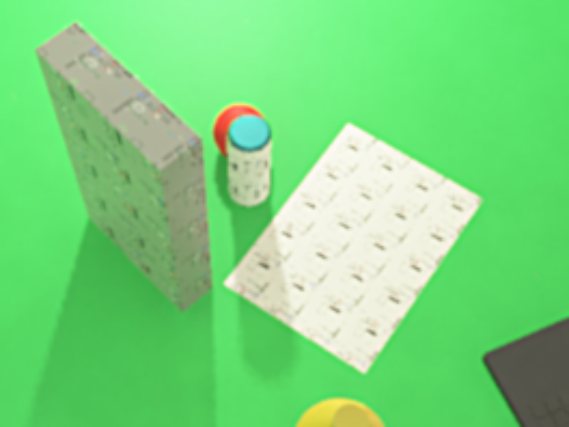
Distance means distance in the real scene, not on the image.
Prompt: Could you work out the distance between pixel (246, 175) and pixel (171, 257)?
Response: Roughly 7.3 in.

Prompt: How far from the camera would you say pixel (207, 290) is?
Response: Roughly 43.6 in.

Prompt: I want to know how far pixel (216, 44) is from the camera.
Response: Roughly 51.4 in.

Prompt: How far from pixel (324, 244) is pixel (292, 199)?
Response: Roughly 3.1 in.

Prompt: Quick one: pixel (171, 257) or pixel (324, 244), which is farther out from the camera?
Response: Pixel (324, 244).

